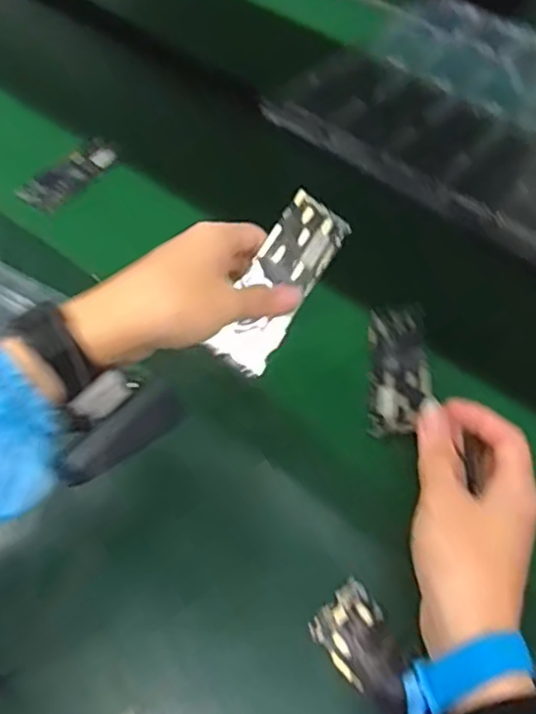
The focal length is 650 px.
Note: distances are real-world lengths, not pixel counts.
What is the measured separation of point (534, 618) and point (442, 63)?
0.654 meters

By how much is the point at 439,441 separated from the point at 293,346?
5.88 inches

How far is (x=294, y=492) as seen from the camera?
1.522ft

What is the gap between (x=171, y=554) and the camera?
44.9 centimetres

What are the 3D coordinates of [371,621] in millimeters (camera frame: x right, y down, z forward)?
(64, 162, 418)

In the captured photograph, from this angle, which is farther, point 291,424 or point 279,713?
point 291,424

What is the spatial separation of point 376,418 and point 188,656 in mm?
205

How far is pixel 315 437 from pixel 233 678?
163 mm

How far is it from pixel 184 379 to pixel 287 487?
0.352 ft

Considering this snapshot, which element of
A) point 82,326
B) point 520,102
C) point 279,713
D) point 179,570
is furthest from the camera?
point 520,102

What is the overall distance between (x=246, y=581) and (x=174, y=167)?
1.693ft

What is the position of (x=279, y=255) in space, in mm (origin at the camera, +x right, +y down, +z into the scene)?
(8, -69, 436)

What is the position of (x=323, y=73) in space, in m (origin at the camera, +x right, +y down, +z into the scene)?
(0.066, -0.334, 0.741)

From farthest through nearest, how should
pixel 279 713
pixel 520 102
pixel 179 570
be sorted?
pixel 520 102
pixel 179 570
pixel 279 713

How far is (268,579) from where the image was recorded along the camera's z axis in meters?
0.437

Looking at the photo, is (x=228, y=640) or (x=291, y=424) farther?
(x=291, y=424)

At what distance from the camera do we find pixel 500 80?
79.0 centimetres

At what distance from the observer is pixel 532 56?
827 millimetres

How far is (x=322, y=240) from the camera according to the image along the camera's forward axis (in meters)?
0.444

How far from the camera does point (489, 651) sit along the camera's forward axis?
323 millimetres

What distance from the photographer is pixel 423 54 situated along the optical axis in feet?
2.650

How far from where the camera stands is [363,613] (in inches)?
16.58

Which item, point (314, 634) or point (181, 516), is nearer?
point (314, 634)
